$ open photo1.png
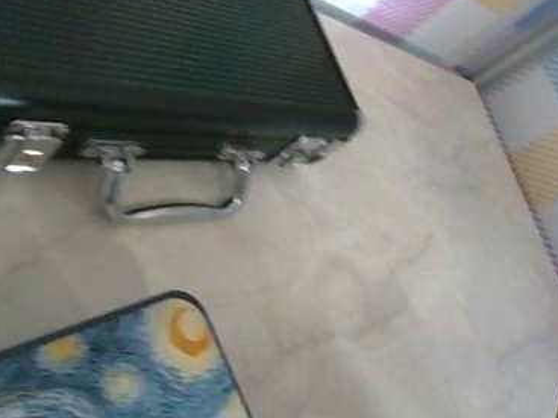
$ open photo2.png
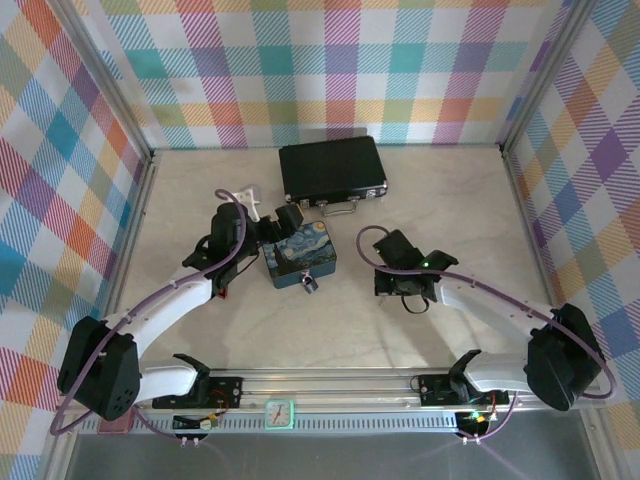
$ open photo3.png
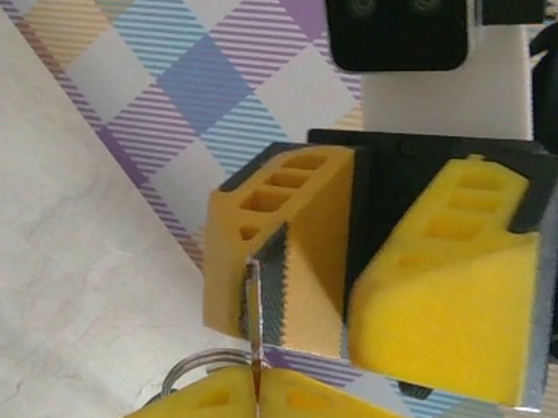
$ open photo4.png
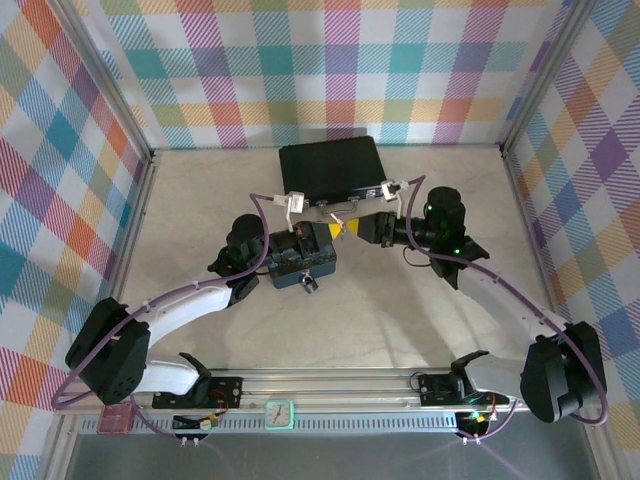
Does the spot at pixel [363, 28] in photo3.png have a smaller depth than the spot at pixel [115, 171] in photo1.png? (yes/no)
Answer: Yes.
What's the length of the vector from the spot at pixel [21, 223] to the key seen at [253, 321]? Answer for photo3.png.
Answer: 43.0 centimeters.
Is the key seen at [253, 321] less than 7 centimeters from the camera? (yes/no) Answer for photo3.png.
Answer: No.
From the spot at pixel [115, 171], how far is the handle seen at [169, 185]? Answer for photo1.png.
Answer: 5.9 centimeters.
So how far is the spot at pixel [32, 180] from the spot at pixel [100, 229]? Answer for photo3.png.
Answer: 8.0 centimeters.
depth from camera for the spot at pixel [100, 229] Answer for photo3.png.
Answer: 56.8 centimeters.
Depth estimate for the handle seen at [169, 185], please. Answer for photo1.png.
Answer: 36.9 centimeters.
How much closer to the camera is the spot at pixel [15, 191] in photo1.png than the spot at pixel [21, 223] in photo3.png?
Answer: 18.2 centimeters.
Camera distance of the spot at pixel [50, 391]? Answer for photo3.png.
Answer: 40.7 centimeters.
